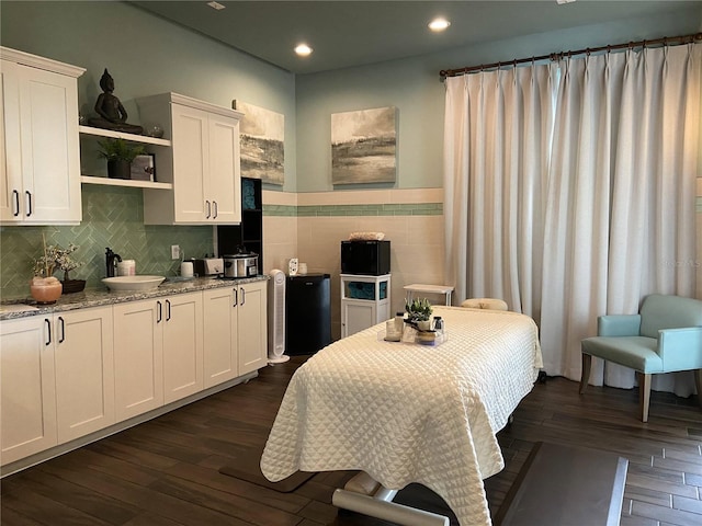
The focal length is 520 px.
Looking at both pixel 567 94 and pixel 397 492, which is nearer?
pixel 397 492

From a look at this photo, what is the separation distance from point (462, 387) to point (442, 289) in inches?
107

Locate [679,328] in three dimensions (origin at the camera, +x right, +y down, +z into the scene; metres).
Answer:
(2.38, 0.47, 3.75)

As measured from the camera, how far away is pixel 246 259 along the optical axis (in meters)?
4.36

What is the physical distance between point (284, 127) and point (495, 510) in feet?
14.2

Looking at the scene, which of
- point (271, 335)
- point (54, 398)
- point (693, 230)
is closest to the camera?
point (54, 398)

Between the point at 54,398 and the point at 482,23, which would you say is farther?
the point at 482,23

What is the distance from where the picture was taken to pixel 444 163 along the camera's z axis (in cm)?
487

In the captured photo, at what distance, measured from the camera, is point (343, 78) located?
5496mm

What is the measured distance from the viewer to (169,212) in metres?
3.87

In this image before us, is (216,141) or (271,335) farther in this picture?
(271,335)

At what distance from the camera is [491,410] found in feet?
7.50

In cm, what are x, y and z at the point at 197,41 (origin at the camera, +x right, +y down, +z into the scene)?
(-132, -191, 446)

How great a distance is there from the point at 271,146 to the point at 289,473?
370cm

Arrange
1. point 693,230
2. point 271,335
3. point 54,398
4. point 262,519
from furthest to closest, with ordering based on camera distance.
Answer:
1. point 271,335
2. point 693,230
3. point 54,398
4. point 262,519

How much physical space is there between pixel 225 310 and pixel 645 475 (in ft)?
9.73

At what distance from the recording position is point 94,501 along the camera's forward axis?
2.53 metres

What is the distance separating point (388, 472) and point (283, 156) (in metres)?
4.04

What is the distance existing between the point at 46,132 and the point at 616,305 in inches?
167

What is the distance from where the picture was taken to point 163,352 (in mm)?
3543

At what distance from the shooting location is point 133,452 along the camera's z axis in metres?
3.06

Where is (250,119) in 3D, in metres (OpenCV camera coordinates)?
(-0.97, -1.38, 5.01)

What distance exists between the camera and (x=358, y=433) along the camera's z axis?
221 centimetres
